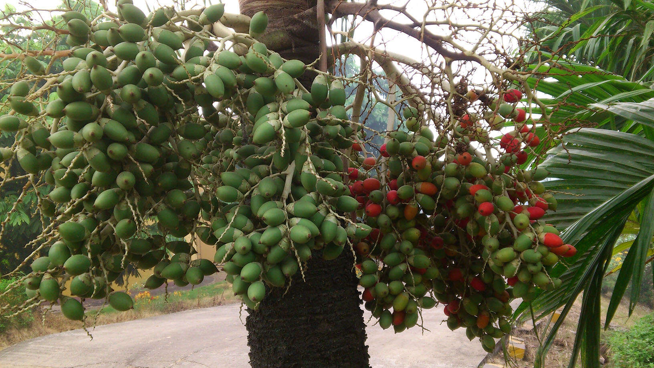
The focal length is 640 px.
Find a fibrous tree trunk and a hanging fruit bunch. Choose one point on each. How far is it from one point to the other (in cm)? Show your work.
Fibrous tree trunk: pixel (311, 320), depth ~ 88.3 cm
Hanging fruit bunch: pixel (456, 225), depth ~ 89.5 cm
Offset across the image ~ 24.3 cm
Depth offset = 89.5 - 88.3 = 1.2 cm
Total distance = sqrt(offset across the image**2 + depth offset**2) = sqrt(24.3**2 + 1.2**2) = 24.3 cm
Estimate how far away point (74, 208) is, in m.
0.724
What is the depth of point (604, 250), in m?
1.163
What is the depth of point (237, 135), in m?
0.835
